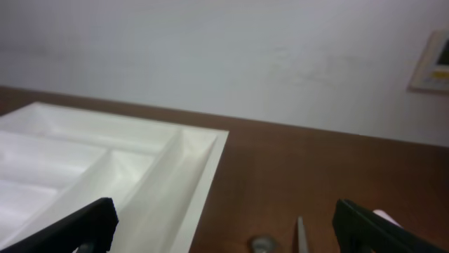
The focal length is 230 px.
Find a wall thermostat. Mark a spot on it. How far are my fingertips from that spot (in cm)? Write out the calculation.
Where the fingertips would meet: pixel (221, 209), depth ≈ 9.5 cm
Wall thermostat: pixel (431, 76), depth ≈ 50.5 cm
Ahead = object depth - fingertip depth = 50.5 - 9.5 = 41.0 cm
Right of the fingertips ≈ 46.7 cm
Down from the fingertips ≈ -14.5 cm
Distance = √(ahead² + right² + down²) = √(41.0² + 46.7² + (-14.5)²) = 63.8 cm
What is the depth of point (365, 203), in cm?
36.7
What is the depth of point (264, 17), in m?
0.539
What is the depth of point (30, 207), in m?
0.294
